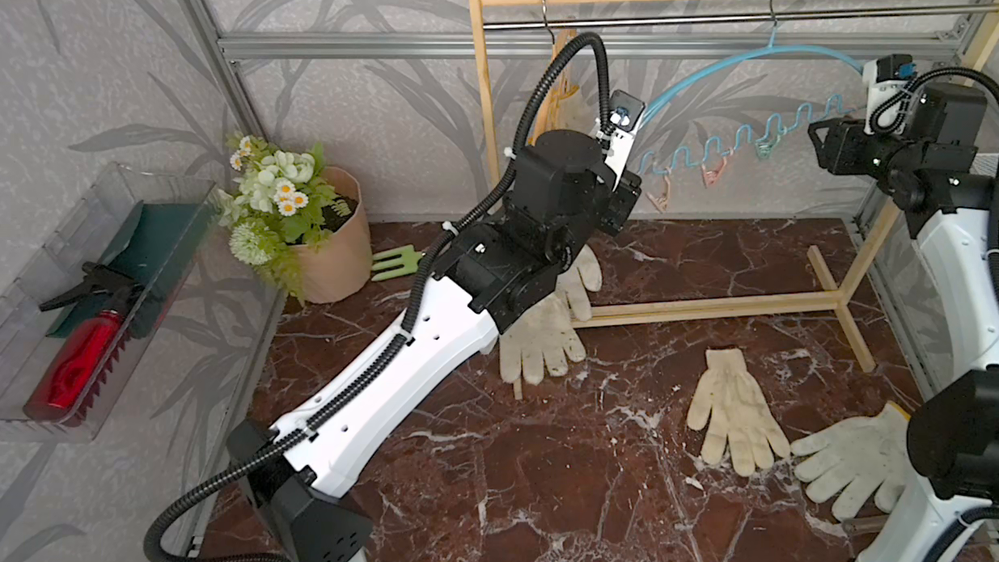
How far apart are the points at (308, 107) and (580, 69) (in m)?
0.490
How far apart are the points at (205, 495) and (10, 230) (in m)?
0.448
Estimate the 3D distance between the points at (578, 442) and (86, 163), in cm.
75.2
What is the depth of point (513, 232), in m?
0.524
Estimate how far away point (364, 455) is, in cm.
45.8
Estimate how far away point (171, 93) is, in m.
0.880
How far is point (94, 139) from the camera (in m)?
0.731
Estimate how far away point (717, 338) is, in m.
1.047
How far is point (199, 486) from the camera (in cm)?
40.3
